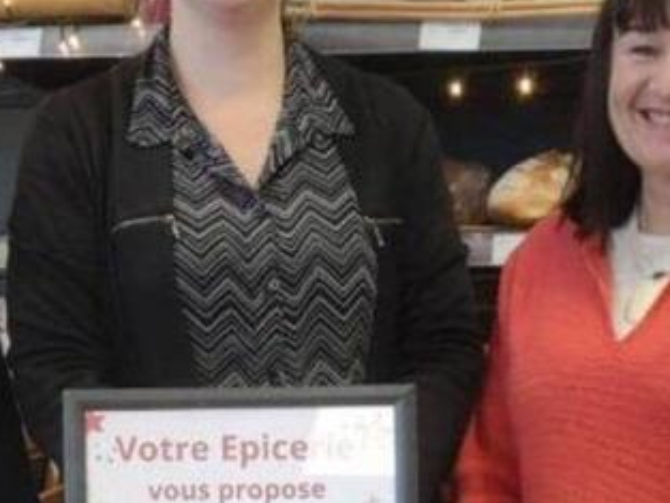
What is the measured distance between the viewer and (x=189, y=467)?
1181 millimetres

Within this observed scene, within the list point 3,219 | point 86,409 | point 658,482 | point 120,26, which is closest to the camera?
point 86,409

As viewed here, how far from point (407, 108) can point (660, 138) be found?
0.25 m

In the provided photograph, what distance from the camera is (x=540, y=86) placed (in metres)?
2.46

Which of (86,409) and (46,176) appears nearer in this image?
(86,409)

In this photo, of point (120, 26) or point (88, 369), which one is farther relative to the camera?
point (120, 26)

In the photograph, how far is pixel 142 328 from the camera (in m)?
1.42

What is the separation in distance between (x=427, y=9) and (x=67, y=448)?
3.36 feet

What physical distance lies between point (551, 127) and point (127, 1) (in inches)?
31.2

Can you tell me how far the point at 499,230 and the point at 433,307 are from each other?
708 mm

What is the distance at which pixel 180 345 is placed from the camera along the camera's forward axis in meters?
1.42

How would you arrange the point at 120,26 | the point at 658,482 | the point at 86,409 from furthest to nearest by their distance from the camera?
the point at 120,26
the point at 658,482
the point at 86,409

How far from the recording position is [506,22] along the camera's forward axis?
1996 mm

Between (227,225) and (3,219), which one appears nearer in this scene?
(227,225)

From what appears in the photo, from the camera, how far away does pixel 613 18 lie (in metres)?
1.48

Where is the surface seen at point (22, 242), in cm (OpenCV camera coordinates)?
(-30, -1, 142)

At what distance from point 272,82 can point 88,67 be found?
867 millimetres

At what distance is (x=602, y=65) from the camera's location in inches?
59.3

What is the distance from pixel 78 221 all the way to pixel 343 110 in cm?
29

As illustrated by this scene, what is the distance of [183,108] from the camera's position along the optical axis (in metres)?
1.46

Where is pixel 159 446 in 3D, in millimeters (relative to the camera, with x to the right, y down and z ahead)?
(-138, 153, 1176)

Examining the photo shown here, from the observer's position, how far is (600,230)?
4.99 feet

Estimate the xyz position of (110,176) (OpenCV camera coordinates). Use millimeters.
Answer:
(-217, -72, 1435)
